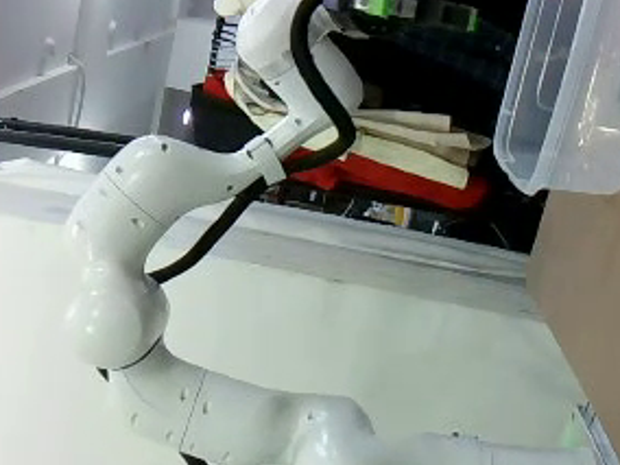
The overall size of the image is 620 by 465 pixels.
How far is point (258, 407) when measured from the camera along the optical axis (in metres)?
0.94

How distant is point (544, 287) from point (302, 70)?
39.7 cm

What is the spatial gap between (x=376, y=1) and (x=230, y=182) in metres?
0.27

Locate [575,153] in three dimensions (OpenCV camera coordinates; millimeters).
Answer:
(253, -79, 726)

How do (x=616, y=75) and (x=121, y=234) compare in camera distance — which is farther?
(x=121, y=234)

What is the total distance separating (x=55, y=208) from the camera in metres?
2.12

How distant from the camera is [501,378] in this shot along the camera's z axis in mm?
2089

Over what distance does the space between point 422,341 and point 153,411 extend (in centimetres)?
126.7

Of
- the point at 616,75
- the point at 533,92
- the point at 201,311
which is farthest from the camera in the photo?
the point at 201,311

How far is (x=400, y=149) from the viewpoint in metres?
2.08

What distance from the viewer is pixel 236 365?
2.12 metres

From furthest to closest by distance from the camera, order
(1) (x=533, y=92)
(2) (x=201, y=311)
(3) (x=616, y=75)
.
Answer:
(2) (x=201, y=311) > (1) (x=533, y=92) > (3) (x=616, y=75)

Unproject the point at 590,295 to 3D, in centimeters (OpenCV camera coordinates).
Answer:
(29.7, 6.4, 79.8)

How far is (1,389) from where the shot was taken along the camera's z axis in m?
2.17

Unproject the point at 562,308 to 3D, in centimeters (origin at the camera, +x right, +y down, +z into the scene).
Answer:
(29.0, 8.5, 87.4)

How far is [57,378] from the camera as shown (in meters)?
2.14

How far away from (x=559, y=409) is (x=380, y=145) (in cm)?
89.5

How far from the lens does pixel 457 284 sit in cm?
215.2

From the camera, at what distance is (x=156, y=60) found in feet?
19.30

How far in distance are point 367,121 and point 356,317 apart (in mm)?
516

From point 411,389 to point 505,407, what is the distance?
274 millimetres

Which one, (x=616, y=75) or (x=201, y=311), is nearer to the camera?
(x=616, y=75)

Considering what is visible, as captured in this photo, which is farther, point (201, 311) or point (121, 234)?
point (201, 311)
